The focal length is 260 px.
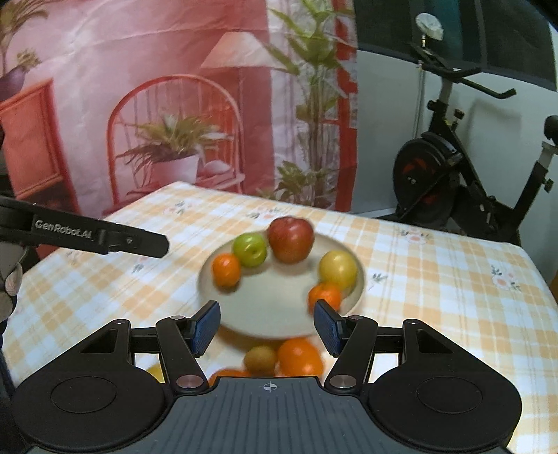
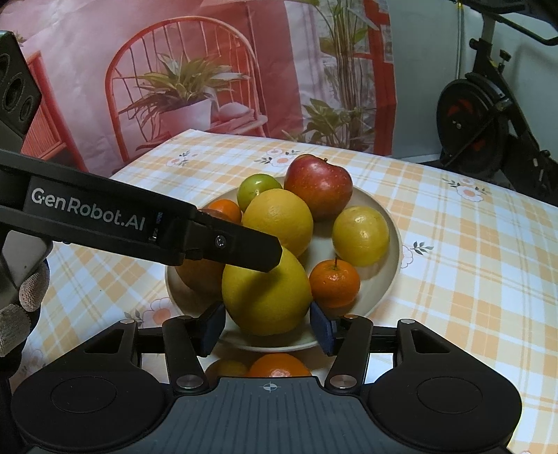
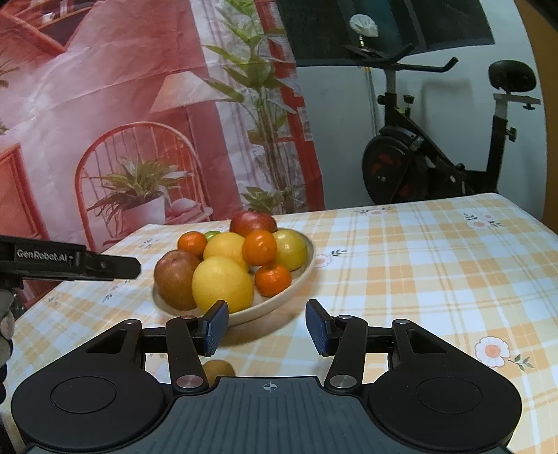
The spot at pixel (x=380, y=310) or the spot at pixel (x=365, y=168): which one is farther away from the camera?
The spot at pixel (x=365, y=168).
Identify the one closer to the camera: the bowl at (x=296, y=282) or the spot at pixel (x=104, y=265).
The spot at pixel (x=104, y=265).
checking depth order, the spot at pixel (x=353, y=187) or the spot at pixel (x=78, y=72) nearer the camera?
The spot at pixel (x=78, y=72).
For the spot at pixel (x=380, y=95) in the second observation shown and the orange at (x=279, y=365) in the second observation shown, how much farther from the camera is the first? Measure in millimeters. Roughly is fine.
600 millimeters.
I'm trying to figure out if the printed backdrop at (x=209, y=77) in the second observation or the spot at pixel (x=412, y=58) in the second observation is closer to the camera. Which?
The printed backdrop at (x=209, y=77) in the second observation.
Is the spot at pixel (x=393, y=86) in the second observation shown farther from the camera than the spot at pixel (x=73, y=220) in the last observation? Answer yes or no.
Yes.
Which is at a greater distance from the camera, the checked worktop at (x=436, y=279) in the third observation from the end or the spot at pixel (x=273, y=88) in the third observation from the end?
The spot at pixel (x=273, y=88) in the third observation from the end.
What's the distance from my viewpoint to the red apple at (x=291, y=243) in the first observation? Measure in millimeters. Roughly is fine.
312 millimeters.
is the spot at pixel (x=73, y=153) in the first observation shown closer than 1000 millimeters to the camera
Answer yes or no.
Yes.
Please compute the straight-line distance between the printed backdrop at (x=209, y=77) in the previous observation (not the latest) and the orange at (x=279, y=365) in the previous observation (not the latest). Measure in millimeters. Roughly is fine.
676 millimeters.
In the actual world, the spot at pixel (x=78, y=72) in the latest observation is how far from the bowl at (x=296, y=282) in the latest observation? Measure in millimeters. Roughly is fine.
846 millimeters.
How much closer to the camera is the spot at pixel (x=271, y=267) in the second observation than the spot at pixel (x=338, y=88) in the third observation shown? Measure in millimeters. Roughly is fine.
1194 millimeters.
